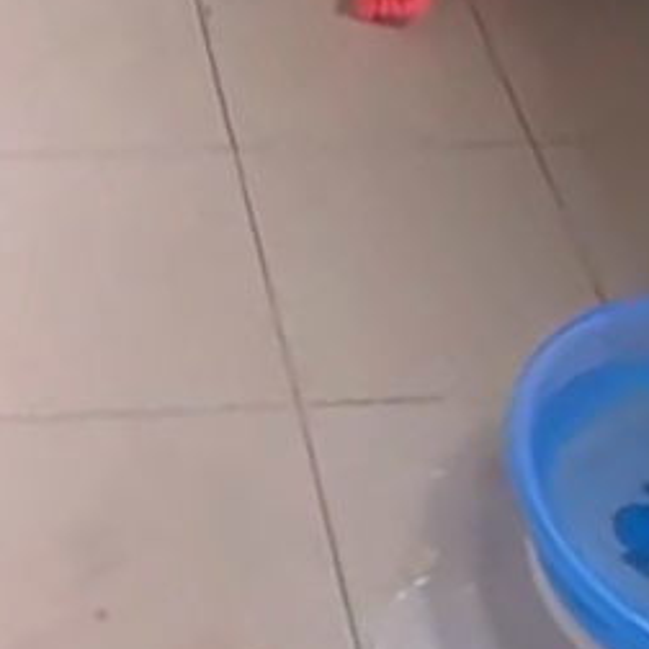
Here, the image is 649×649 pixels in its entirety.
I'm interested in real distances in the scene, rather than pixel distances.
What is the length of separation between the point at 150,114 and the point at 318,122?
0.159 m

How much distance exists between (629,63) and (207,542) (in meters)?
0.658

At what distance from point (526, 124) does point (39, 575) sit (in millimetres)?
648

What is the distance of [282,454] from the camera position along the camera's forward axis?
3.911ft

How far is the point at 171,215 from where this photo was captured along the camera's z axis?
1314mm

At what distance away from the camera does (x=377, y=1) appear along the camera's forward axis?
149.5 centimetres

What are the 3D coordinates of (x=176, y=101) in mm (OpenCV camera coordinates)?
(-134, -202, 1398)

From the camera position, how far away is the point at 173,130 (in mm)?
1382

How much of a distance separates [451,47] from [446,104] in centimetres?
6.9

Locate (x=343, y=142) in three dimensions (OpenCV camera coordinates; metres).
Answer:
(0.018, -0.169, 1.449)

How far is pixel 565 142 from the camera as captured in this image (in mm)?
1443

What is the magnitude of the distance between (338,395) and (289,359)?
0.047m

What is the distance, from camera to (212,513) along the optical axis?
1.151 metres

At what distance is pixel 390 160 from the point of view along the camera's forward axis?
143.9 centimetres

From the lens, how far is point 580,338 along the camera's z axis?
1.156 m

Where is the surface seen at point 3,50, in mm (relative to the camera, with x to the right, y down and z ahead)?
(-297, -253, 1406)

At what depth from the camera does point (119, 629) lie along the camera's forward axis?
42.49 inches

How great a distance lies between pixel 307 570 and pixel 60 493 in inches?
7.29
